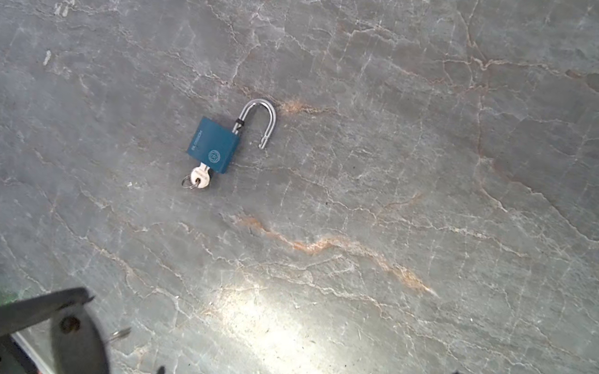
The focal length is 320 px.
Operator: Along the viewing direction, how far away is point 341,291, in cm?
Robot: 25.6 centimetres
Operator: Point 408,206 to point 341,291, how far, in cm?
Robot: 8.5 centimetres
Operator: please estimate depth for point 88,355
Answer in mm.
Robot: 97 millimetres
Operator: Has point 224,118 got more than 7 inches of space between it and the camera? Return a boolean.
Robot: True
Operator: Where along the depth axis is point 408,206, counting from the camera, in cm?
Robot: 24.9 centimetres
